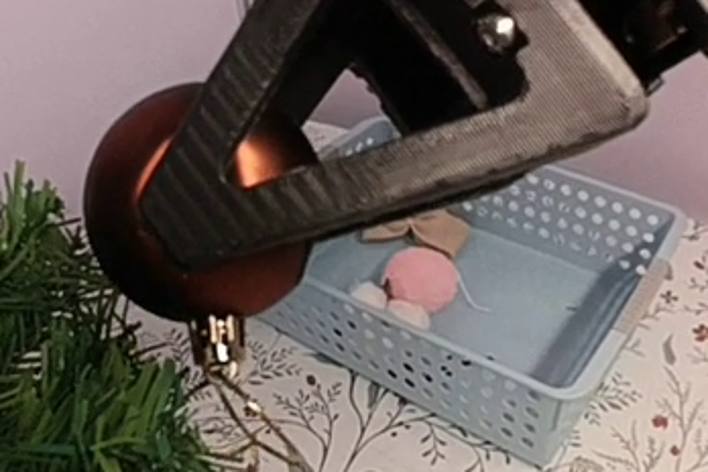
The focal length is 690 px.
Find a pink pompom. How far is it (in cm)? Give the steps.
Position in the image: (422, 277)
Edges: (389, 264), (457, 291)
Size in the image = sqrt((457 - 389)**2 + (291 - 264)**2) = 73 px
Actual size ~ 5.6 cm
Depth = focal length * actual size / size in the image = 690 * 5.6 / 73 = 52.9 cm
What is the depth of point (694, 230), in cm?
56.3
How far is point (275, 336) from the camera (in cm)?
52.7
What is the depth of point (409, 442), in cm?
43.1
